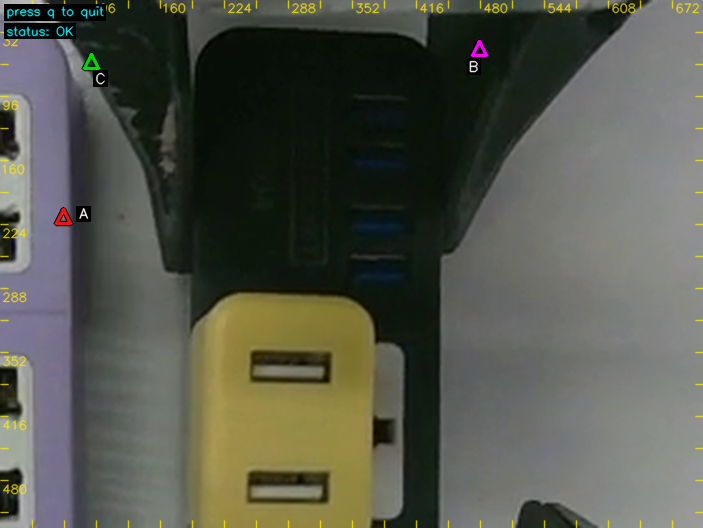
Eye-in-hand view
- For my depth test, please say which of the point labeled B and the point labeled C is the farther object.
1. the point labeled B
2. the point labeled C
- 1
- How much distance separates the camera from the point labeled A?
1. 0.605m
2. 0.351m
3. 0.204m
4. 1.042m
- 3
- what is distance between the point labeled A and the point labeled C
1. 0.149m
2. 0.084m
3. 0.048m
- 3
